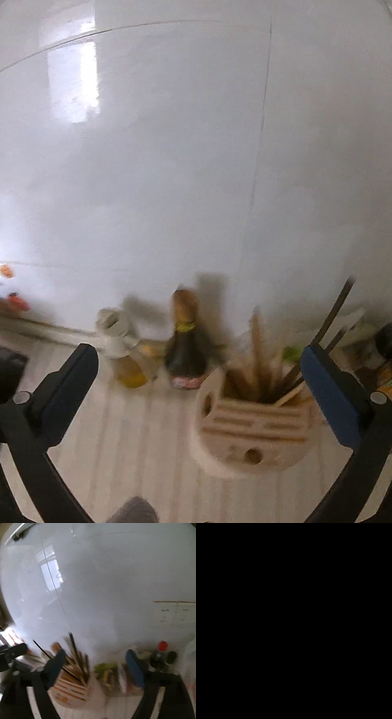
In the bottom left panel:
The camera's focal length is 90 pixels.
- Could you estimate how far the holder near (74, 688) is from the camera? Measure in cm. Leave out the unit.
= 19.1
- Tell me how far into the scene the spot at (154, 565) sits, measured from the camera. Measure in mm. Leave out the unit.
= 157
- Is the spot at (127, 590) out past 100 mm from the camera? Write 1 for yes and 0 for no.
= 1
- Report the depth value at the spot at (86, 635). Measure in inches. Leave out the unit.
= 12.1
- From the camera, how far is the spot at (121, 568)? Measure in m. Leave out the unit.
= 0.181
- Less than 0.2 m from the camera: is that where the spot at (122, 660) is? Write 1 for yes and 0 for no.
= 0
